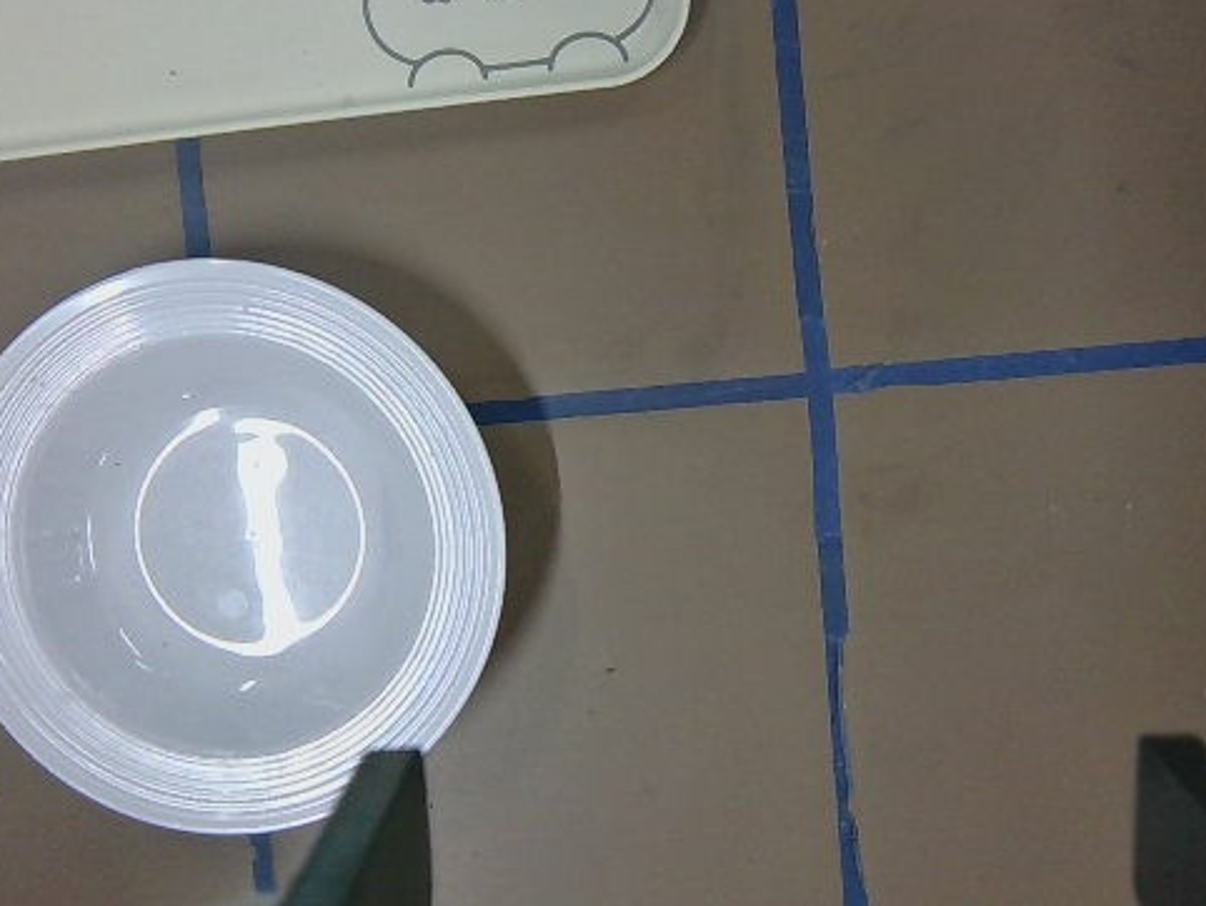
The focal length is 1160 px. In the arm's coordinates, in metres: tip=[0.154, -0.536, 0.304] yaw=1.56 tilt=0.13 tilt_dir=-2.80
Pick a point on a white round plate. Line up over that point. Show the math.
White round plate: at (223, 529)
Where the gripper would land: (755, 494)
Gap right in the picture: about -0.218 m
Gap up in the picture: about -0.010 m
Picture right, in the arm's axes = (cos(yaw), sin(yaw)) = (cos(1.56), sin(1.56)) = (0.011, 1.000)
Picture up, in the arm's axes = (-sin(yaw), cos(yaw)) = (-1.000, 0.011)
Move = gap right * picture right + gap up * picture up = -0.218 * (0.011, 1.000) + (-0.010) * (-1.000, 0.011) = (0.008, -0.218) m
Target = tip + move = (0.154, -0.536) + (0.008, -0.218) = (0.162, -0.754) m
Distance to move = sqrt(0.008^2 + (-0.218)^2) = 0.218 m
Lined up before the move (within 0.02 m)? 0.218 >= 0.02, so no
